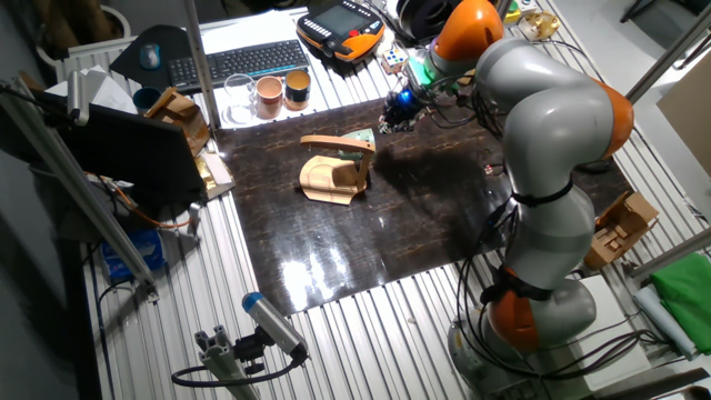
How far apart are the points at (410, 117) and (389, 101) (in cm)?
8.6
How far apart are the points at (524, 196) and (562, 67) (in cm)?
24.9
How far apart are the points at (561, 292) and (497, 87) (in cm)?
41.7
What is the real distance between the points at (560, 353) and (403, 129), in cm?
65.5
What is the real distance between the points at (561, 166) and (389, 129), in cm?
62.5
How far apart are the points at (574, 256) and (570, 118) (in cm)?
25.7
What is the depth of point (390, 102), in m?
1.374
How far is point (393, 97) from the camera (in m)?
1.366
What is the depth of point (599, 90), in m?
0.831
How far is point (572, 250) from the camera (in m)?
0.892
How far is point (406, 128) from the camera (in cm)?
132.1
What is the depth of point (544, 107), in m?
0.807
